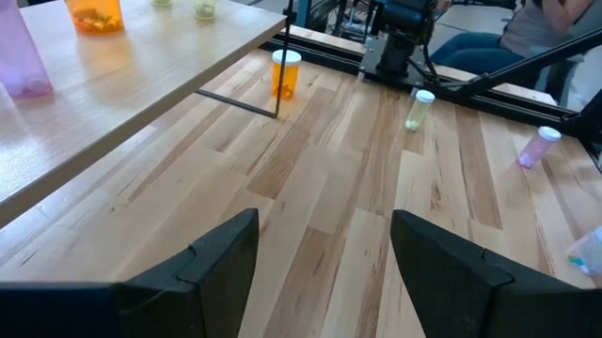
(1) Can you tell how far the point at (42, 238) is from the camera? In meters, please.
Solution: 0.27 m
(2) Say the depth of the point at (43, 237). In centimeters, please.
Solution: 28 cm
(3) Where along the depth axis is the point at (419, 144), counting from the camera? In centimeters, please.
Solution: 48 cm
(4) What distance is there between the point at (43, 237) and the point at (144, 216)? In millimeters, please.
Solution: 84 mm
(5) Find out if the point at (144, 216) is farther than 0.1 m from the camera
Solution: Yes
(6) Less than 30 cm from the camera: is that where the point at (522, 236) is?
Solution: No
